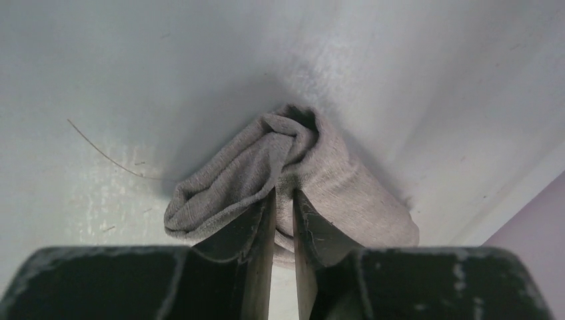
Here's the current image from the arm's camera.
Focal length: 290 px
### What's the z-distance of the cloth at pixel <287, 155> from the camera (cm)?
The cloth at pixel <287, 155> is at a depth of 13 cm.

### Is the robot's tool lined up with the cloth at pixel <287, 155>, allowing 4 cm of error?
yep

